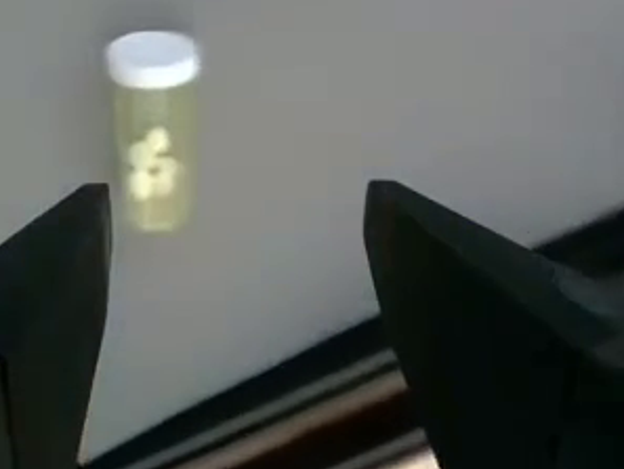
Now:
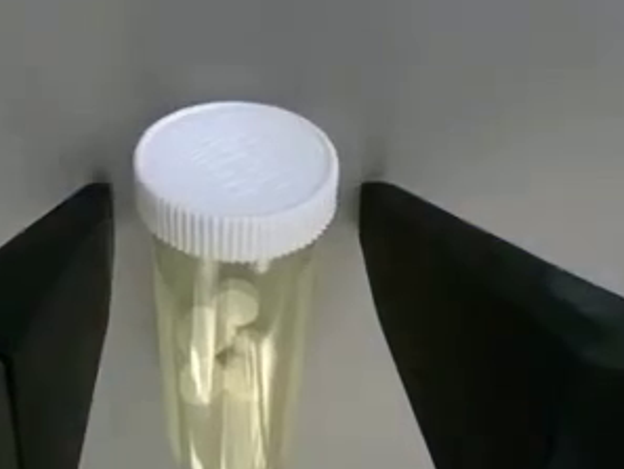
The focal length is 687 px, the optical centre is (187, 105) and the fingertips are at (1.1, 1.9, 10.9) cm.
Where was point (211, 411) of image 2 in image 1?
[148, 202]
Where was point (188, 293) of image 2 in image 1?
[132, 133]
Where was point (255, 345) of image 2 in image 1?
[169, 165]
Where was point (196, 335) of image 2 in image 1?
[137, 158]
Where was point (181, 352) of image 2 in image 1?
[130, 165]
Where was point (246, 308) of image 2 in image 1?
[163, 143]
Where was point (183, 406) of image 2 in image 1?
[133, 197]
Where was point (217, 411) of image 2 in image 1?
[151, 201]
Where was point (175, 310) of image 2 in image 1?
[126, 140]
